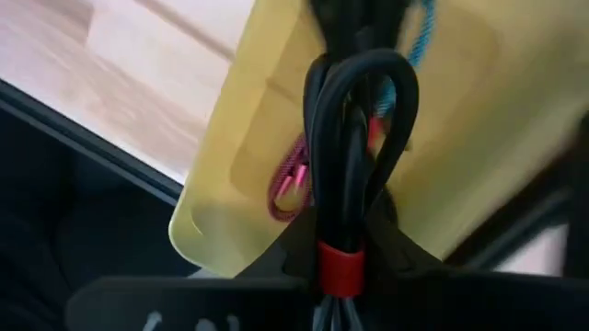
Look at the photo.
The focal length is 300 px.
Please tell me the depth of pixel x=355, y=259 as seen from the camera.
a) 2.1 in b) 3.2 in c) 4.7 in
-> b
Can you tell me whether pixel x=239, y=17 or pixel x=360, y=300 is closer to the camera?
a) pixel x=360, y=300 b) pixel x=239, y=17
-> a
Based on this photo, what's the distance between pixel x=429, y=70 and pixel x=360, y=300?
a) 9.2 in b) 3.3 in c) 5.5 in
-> c
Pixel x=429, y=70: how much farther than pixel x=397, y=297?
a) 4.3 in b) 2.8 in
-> a
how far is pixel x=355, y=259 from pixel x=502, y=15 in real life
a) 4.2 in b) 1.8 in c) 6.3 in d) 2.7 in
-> c
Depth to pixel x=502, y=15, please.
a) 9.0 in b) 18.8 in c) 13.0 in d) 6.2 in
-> d
